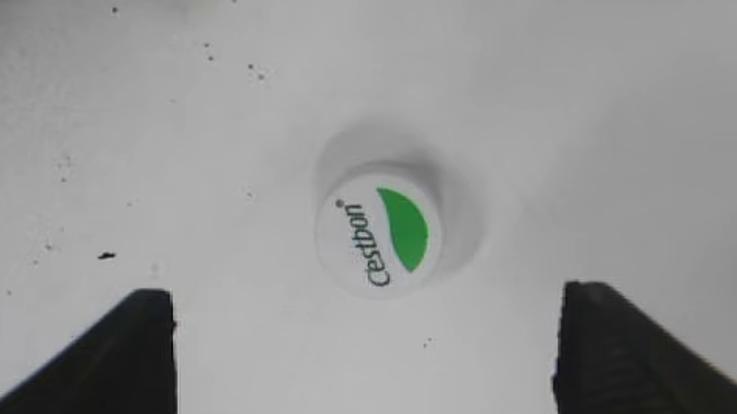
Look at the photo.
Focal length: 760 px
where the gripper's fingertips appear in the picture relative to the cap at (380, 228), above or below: Below.
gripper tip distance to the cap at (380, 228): 5.7 cm.
